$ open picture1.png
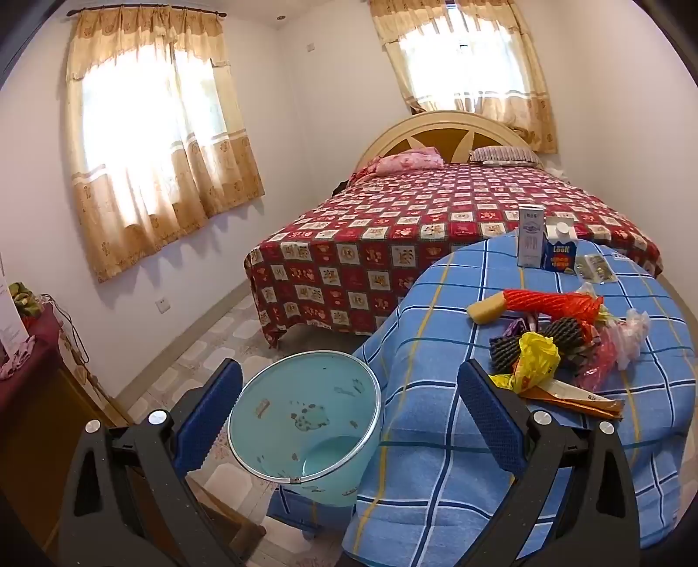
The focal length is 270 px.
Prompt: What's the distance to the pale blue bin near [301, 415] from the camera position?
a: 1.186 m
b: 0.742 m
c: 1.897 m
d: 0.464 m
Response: d

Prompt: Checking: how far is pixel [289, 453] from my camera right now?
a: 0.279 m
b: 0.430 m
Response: b

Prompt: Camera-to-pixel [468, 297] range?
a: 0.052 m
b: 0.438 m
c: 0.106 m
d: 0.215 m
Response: b

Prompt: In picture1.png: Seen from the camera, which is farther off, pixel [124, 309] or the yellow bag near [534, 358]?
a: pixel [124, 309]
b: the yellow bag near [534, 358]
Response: a

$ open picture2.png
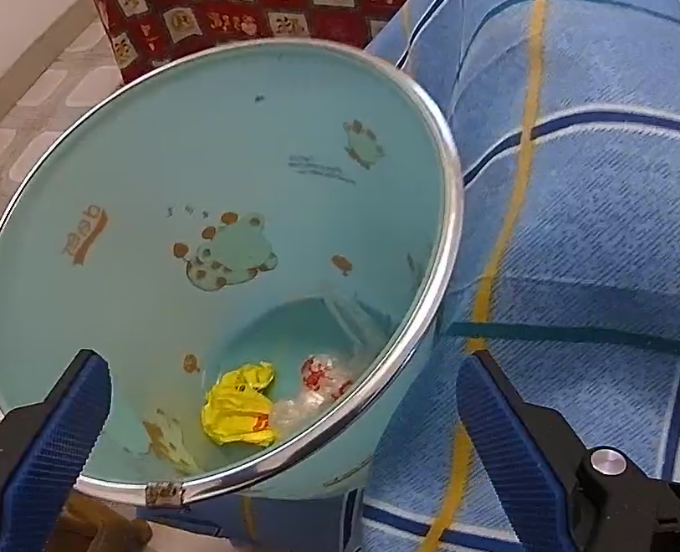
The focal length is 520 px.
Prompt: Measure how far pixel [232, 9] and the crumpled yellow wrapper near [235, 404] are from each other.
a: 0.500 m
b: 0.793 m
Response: b

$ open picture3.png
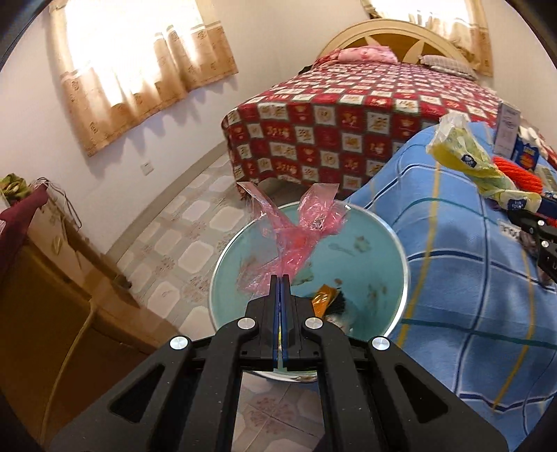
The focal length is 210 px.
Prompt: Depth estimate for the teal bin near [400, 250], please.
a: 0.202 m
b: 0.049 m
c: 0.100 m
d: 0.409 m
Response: a

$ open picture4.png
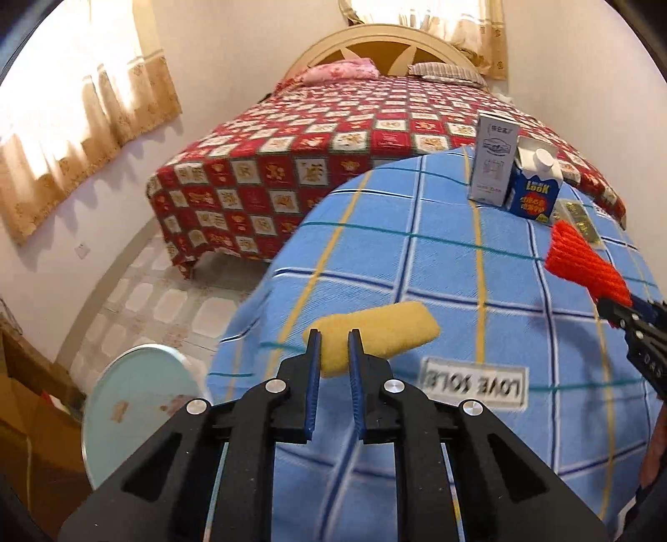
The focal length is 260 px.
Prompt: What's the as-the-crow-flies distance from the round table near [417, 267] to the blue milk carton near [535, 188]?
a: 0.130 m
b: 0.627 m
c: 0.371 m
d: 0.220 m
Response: d

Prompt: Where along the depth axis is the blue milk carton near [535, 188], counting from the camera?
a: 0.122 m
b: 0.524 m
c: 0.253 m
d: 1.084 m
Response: c

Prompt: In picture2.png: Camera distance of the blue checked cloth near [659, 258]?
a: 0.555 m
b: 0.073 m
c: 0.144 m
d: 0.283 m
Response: c

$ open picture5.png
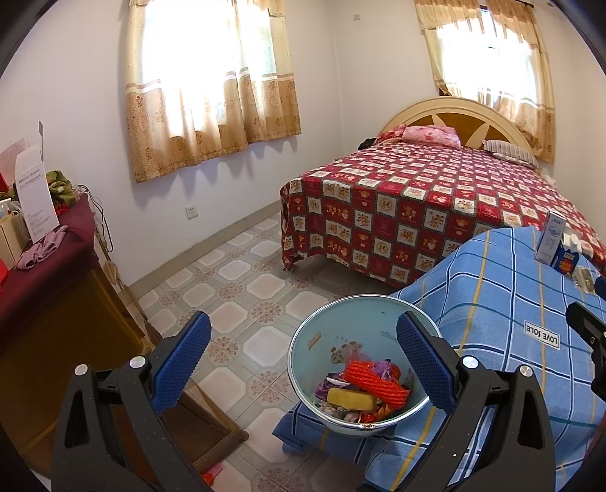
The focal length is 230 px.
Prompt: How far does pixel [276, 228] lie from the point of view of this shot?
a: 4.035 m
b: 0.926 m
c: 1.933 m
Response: c

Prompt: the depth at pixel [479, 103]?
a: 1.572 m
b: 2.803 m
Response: a

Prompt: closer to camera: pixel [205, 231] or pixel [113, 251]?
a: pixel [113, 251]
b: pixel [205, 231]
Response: a

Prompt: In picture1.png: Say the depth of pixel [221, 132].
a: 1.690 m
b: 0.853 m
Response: a

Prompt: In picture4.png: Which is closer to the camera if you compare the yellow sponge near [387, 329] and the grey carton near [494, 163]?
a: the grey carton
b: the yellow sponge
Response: b

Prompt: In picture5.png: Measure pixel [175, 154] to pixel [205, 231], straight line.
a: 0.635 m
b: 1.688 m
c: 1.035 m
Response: a

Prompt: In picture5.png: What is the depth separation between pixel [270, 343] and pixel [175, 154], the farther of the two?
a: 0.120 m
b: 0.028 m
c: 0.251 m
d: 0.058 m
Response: c

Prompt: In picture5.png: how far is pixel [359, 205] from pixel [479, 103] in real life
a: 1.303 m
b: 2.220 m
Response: b

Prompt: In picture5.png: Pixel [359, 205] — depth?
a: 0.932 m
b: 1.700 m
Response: a

